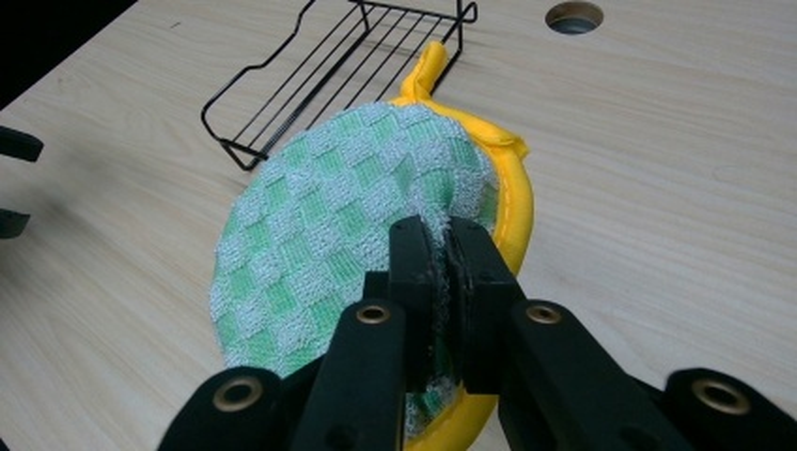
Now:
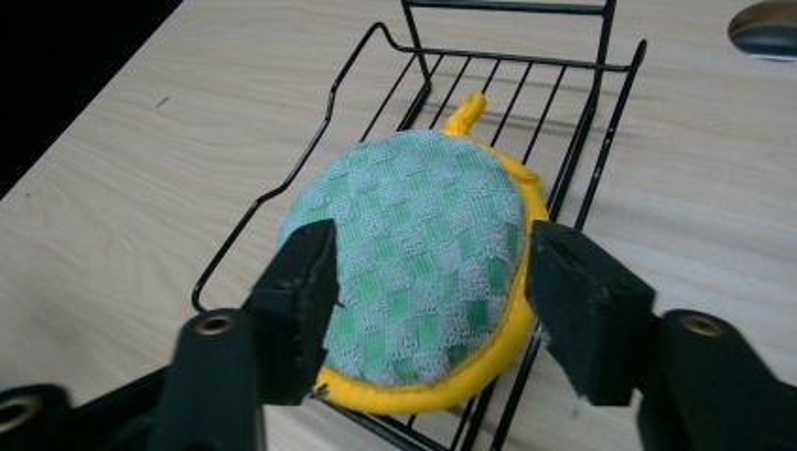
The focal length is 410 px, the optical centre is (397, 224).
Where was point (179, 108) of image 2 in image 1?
[188, 30]
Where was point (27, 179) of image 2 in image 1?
[58, 70]
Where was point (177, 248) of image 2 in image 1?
[182, 116]
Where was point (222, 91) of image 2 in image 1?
[223, 21]
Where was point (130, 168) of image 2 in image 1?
[147, 67]
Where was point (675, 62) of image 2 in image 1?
[513, 29]
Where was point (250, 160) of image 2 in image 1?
[240, 66]
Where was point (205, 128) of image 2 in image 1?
[208, 45]
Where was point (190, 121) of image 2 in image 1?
[197, 39]
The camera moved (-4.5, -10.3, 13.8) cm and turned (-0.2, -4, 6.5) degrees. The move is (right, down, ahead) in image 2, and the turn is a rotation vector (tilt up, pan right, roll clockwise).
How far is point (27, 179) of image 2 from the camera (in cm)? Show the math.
Match in image 1: (58, 70)
Lens distortion: small
With the camera's turn undone = (58, 70) rotated by (0.2, 4, -6.5) degrees = (89, 112)
Parallax in y = 112 − 179 = -67 px
Pixels from centre = 112 − 224 = -112 px
Depth = (focal length × move down − pixels from centre × move ahead) / parallax = (410 × (-10.3) − (-112) × 13.8) / (-67) = (-4223 − (-1545.6)) / (-67) = -2677.4 / (-67) = 40.0 cm
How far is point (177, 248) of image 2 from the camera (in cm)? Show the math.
Match in image 1: (182, 116)
Lens distortion: small
With the camera's turn undone = (182, 116) rotated by (0.2, 4, -6.5) degrees = (207, 141)
Parallax in y = 141 − 248 = -107 px
Pixels from centre = 141 − 224 = -83 px
Depth = (focal length × move down − pixels from centre × move ahead) / parallax = (410 × (-10.3) − (-83) × 13.8) / (-107) = (-4223 − (-1145.4)) / (-107) = -3077.6 / (-107) = 28.8 cm
